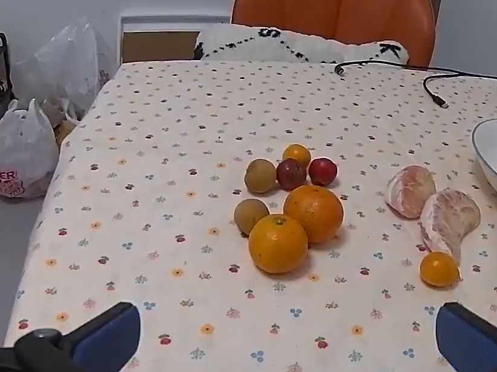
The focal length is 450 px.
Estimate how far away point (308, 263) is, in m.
0.309
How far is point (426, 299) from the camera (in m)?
0.292
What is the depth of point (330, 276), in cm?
30.1
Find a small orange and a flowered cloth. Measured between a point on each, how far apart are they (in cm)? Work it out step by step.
Small orange: at (276, 242), depth: about 28.3 cm
Flowered cloth: at (333, 343), depth: about 25.4 cm
Difference across the image: about 6.7 cm
Depth difference = 28.3 - 25.4 = 2.9 cm
Straight-line distance = sqrt(difference across the image^2 + depth difference^2) = sqrt(6.7^2 + 2.9^2) = 7.3 cm
